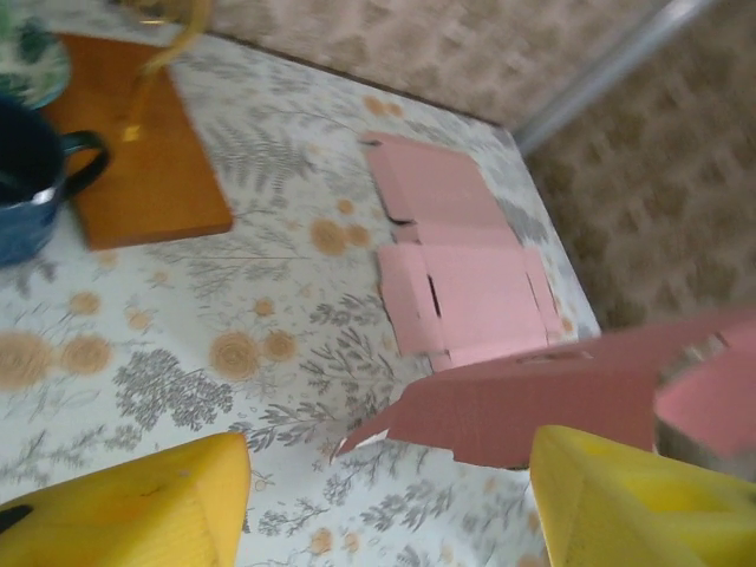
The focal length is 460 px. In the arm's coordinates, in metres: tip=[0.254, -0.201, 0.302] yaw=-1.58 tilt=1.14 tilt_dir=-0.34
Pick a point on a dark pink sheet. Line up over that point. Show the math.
Dark pink sheet: pixel (520, 408)
Where the gripper would land: (132, 544)
Offset right in the image ≈ 0.143 m
Offset up in the image ≈ 0.057 m
Image right, in the arm's axes = (cos(yaw), sin(yaw)) = (cos(-1.58), sin(-1.58)) = (-0.009, -1.000)
Image up, in the arm's axes = (-sin(yaw), cos(yaw)) = (1.000, -0.009)
Move = offset right × image right + offset up × image up = 0.143 × (-0.009, -1.000) + 0.057 × (1.000, -0.009) = (0.056, -0.144) m
Goal = tip + move = (0.254, -0.201) + (0.056, -0.144) = (0.310, -0.345) m
Distance to move = √(0.056² + (-0.144)²) = 0.155 m
Lined up to begin with (within 0.02 m)? 0.155 ≥ 0.02, so no
